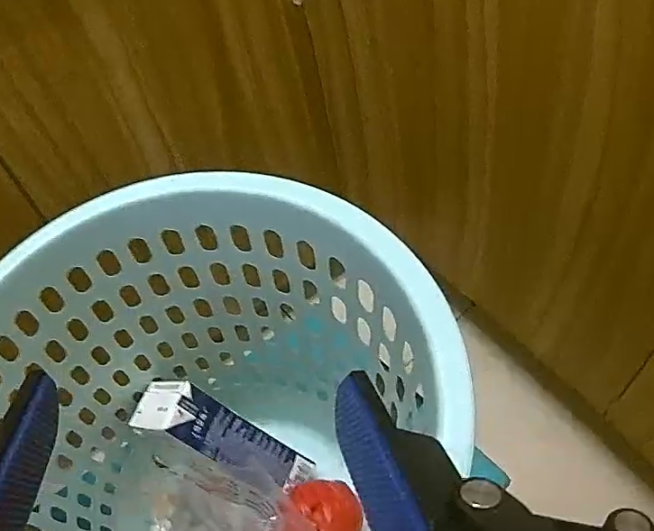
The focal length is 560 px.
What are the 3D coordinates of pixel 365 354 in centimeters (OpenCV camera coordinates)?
(2.3, 4.9, 30.8)

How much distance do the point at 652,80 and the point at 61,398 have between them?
51.1cm

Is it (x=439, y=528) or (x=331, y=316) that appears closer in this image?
(x=439, y=528)

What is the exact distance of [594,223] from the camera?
1.805 ft

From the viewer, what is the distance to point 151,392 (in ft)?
1.188

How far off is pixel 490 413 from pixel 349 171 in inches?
17.61

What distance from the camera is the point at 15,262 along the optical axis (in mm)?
272

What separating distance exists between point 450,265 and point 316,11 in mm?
445

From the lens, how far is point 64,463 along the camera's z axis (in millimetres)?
323

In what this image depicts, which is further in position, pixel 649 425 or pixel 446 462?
pixel 649 425

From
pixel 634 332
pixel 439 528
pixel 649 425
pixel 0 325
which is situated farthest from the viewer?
pixel 649 425

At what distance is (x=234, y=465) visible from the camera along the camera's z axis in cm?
36.2

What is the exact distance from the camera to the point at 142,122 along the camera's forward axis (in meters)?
0.579

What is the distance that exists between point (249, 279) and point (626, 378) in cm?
56.5

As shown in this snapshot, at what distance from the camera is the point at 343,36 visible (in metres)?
0.687

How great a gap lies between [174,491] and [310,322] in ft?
0.603

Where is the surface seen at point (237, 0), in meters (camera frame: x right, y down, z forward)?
(-0.089, -0.296, 0.564)

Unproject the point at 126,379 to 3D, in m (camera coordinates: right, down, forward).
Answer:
(-0.137, 0.080, 0.362)

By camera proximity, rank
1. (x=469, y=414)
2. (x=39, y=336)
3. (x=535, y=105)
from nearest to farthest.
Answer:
(x=469, y=414), (x=39, y=336), (x=535, y=105)

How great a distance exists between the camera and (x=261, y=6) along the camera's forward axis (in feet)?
1.934

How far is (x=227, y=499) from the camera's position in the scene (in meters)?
0.368

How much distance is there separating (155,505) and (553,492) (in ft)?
2.062

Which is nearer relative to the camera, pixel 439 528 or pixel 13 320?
pixel 439 528
